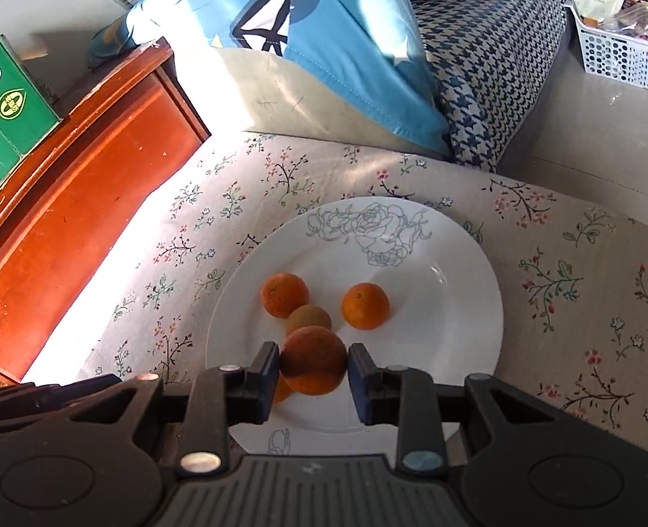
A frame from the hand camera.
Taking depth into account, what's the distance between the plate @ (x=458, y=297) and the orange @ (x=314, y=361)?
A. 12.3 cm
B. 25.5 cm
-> A.
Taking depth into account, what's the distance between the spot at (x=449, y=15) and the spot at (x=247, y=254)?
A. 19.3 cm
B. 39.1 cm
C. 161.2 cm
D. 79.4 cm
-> B.
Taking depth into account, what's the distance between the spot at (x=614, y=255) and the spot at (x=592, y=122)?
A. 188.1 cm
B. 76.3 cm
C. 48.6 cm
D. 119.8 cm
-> B.
